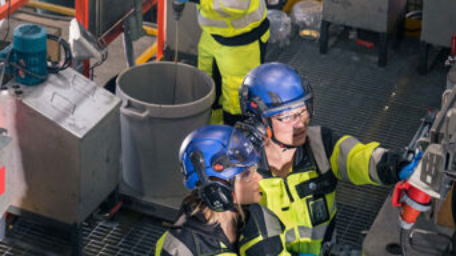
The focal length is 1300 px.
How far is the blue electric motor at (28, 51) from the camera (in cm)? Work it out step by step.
Edges: (26, 23), (25, 86)
True size ≈ 36.3 cm
Apparent size = √((26 - 25)² + (86 - 23)²) = 63 px
Distance = focal length · true size / apparent size = 1300 · 36.3 / 63 = 749.0 cm
